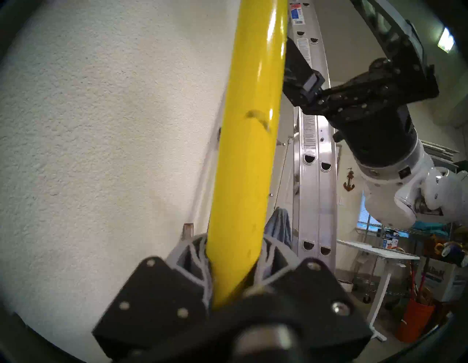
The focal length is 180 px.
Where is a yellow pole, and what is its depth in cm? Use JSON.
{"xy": [247, 142], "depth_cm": 8.2}
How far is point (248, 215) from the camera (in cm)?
8.5
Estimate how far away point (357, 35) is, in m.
1.80
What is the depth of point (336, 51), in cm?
220.3
